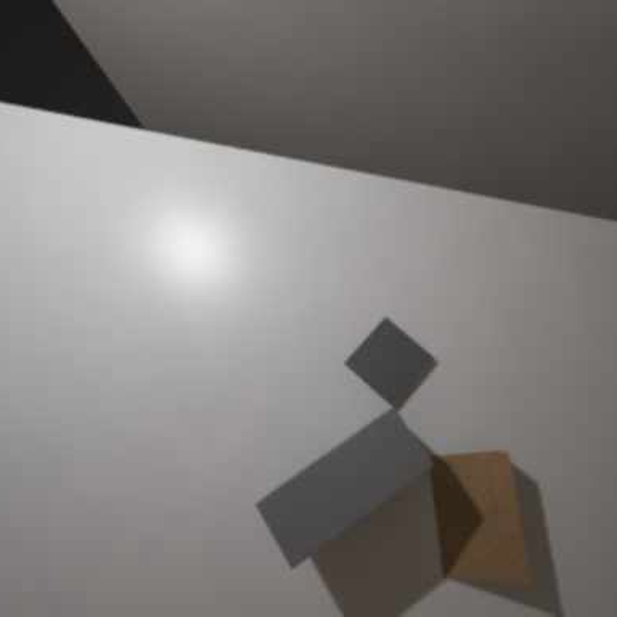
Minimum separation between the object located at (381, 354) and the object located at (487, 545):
5.2 centimetres
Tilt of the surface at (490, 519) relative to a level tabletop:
26°
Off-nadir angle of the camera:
16°
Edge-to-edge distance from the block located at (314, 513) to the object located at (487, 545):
0.6 centimetres
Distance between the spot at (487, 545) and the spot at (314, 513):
14.7 centimetres
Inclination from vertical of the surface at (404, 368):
90°
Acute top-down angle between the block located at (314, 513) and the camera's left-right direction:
33°
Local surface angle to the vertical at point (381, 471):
90°
